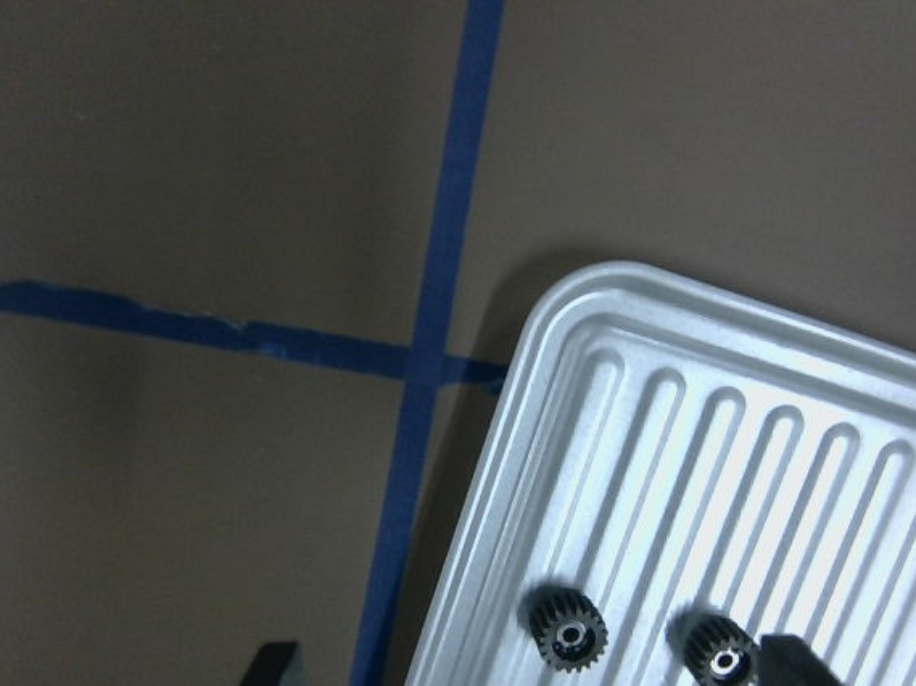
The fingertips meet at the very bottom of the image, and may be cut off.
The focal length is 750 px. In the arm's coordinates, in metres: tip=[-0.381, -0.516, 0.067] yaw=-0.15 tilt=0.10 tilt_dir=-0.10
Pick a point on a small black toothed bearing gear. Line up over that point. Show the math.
Small black toothed bearing gear: at (569, 628)
Spot straight below the gripper: (486, 550)
Offset right in the picture ~ 0.025 m
Offset up in the picture ~ -0.026 m
Picture right, in the arm's axes = (cos(yaw), sin(yaw)) = (cos(-0.15), sin(-0.15)) = (0.989, -0.149)
Picture up, in the arm's axes = (-sin(yaw), cos(yaw)) = (0.149, 0.989)
Move = offset right * picture right + offset up * picture up = 0.025 * (0.989, -0.149) + (-0.026) * (0.149, 0.989) = (0.021, -0.029) m
Goal = tip + move = (-0.381, -0.516) + (0.021, -0.029) = (-0.360, -0.545) m
Distance to move = sqrt(0.021**2 + (-0.029)**2) = 0.036 m
Lined up to begin with (within 0.02 m)? 0.036 >= 0.02, so no
